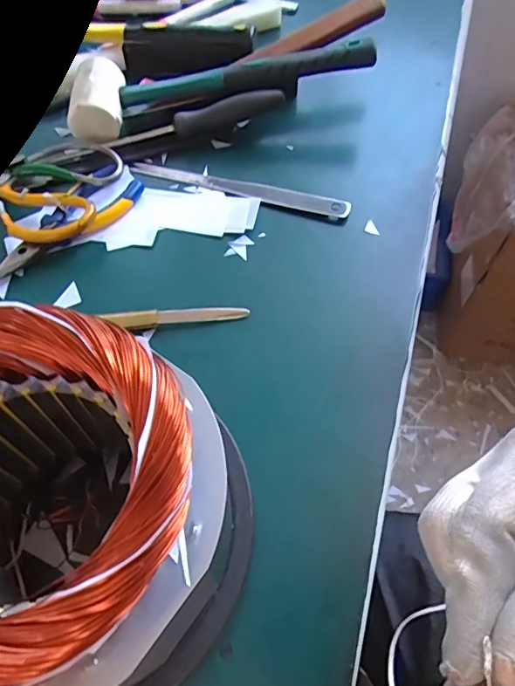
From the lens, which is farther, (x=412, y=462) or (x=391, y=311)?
(x=412, y=462)

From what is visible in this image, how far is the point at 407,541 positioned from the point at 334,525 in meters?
0.24

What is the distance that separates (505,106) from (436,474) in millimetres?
770

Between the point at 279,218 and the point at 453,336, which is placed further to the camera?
the point at 453,336

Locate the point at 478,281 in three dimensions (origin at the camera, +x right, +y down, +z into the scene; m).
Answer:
(0.444, -0.123, 0.976)

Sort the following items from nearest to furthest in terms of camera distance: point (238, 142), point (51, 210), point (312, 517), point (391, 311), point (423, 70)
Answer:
point (312, 517) < point (391, 311) < point (51, 210) < point (238, 142) < point (423, 70)

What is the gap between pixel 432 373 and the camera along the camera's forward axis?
1189 millimetres

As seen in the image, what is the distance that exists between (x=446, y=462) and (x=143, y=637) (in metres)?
1.01

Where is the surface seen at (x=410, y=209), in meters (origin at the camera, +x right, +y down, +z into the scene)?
(0.132, -0.115, 0.420)

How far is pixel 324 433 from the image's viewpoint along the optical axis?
0.32 m

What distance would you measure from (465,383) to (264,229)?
0.94m

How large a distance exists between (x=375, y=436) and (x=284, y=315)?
4.49 inches

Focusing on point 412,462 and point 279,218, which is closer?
point 279,218

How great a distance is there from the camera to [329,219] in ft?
1.36

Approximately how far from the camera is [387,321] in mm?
370

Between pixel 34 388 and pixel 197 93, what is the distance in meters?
0.36

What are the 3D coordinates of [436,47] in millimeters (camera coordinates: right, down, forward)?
(212, -350, 577)

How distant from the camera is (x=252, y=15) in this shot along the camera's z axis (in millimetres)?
565

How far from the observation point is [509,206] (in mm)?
857

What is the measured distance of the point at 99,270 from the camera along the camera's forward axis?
39.5 cm

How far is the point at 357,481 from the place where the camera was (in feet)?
1.01

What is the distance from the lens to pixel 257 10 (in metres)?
0.57

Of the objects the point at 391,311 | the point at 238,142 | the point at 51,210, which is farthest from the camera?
the point at 238,142
